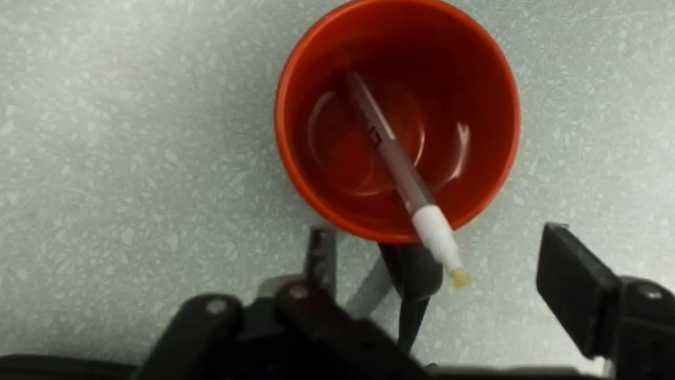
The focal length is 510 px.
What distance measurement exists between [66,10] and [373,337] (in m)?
0.230

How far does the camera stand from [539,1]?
271 mm

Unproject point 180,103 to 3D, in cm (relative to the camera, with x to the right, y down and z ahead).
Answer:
(-7.7, -4.3, 25.0)

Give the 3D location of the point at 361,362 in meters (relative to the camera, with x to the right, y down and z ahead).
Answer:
(0.004, 0.030, 0.090)

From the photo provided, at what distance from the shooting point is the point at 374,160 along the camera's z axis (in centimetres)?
25.2

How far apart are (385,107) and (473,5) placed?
76mm

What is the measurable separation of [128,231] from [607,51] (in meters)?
0.267

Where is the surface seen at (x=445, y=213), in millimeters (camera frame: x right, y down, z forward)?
(40, 9, 188)

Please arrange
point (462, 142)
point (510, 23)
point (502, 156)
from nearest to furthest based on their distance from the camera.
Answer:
point (502, 156) < point (462, 142) < point (510, 23)

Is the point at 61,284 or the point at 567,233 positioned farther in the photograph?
the point at 61,284

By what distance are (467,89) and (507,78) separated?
2.5 cm

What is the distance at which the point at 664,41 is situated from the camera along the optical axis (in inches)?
11.02

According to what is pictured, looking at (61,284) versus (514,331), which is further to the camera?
(514,331)

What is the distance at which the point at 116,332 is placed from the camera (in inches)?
9.77

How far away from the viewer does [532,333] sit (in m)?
0.274

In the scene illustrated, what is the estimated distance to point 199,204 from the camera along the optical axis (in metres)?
0.252

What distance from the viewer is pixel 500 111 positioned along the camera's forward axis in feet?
0.616

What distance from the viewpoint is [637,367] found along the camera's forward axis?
0.288 feet

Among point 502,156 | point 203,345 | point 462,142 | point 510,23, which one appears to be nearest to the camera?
point 203,345

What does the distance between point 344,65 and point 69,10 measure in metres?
0.134

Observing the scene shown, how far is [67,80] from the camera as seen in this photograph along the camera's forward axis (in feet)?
0.801

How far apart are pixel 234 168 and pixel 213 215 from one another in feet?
0.083
